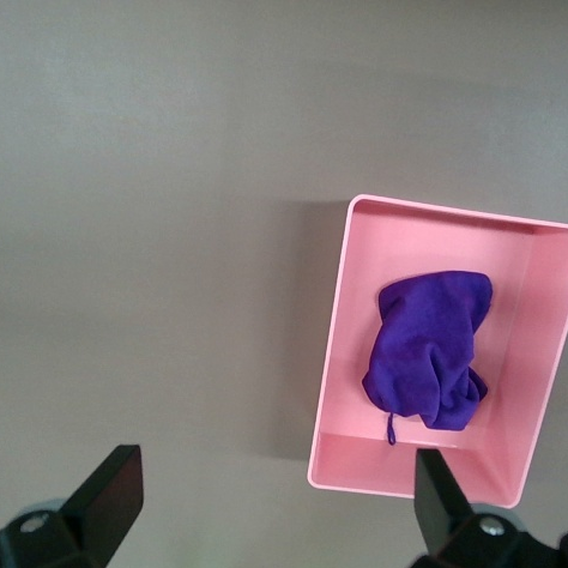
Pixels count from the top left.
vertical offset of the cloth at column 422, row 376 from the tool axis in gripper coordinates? 82 mm down.
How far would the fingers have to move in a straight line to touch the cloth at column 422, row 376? Approximately 393 mm.
